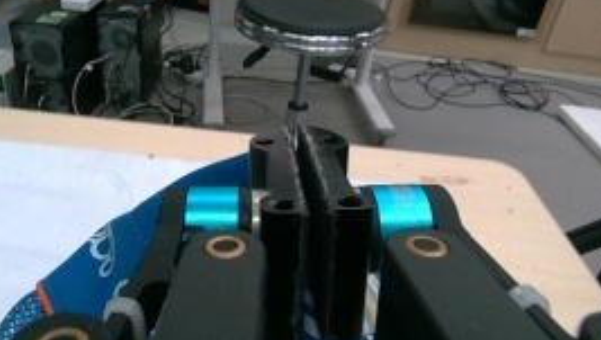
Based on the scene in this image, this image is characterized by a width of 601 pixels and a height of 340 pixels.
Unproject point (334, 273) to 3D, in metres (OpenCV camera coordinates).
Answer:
(0.006, 0.018, 0.089)

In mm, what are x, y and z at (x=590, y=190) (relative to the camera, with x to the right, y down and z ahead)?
(899, 61, 1641)

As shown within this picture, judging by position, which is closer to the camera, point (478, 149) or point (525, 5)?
point (478, 149)

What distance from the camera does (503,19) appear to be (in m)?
2.41

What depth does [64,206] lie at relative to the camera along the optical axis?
296 mm

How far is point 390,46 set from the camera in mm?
2463

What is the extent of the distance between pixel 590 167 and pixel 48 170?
1.83m

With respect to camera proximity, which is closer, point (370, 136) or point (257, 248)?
point (257, 248)

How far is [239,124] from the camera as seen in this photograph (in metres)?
1.68

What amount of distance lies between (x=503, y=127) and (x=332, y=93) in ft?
2.14

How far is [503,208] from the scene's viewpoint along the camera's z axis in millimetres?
392

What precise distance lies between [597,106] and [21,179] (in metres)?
2.39

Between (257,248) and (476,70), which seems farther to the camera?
(476,70)

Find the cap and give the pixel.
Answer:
(106, 275)

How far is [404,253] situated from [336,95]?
1.91 meters

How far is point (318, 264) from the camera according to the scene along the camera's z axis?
0.09 m

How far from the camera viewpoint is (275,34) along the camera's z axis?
90.5cm

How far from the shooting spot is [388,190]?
0.311 feet
